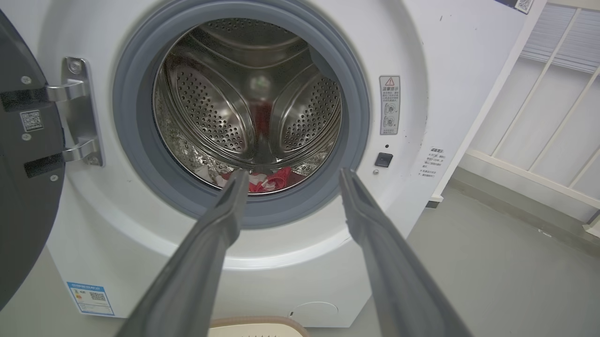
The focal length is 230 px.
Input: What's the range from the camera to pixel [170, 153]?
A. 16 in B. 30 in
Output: A
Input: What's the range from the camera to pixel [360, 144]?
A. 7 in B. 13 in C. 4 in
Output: B
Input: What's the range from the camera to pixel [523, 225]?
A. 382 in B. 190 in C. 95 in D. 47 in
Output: D
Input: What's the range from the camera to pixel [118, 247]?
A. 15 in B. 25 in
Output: A
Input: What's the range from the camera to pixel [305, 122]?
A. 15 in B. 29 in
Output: B
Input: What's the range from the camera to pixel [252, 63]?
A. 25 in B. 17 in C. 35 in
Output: A
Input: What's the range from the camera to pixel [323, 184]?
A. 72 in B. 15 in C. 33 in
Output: B
